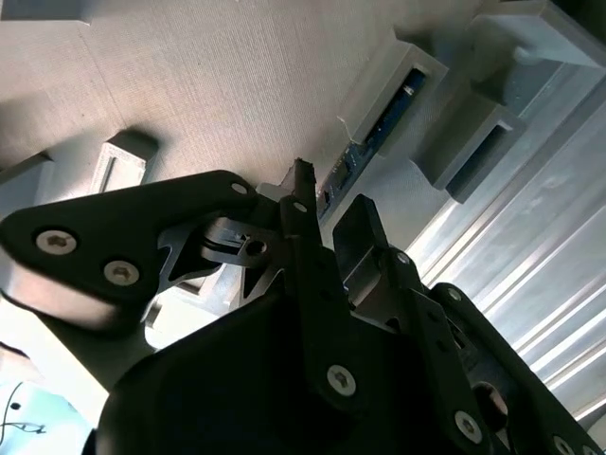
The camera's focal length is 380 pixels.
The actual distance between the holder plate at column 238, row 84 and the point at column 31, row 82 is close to 80 mm.
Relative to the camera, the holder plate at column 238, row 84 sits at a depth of 143 mm.
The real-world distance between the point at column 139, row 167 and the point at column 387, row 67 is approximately 101 mm.
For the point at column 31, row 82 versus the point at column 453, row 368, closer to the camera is the point at column 453, row 368.
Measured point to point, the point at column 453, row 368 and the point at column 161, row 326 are 181 mm apart.
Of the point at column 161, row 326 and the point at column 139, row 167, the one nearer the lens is the point at column 139, row 167.
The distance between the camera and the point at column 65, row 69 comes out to 140 mm.
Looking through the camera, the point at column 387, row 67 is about 126 mm away.
